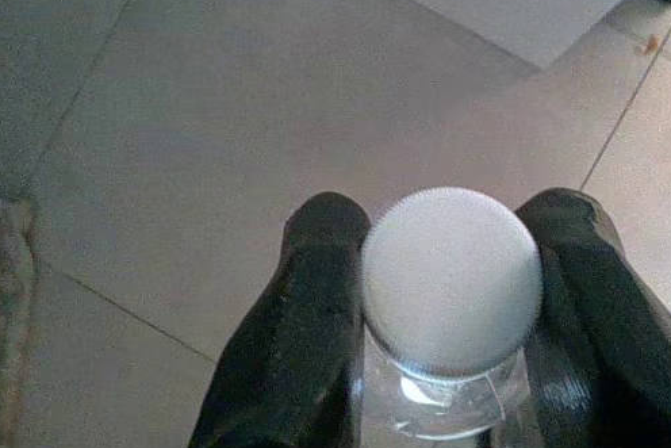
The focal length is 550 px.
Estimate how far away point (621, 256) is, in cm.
8.2
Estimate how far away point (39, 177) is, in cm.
69.1
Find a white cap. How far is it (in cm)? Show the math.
Pixel: (449, 259)
Edges: (452, 188), (452, 376)
Size in the image = 376 − 188 = 188 px
Actual size ≈ 2.8 cm
Distance from the camera = focal length × actual size / size in the image = 550 × 2.8 / 188 = 8.2 cm
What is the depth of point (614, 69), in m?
0.66
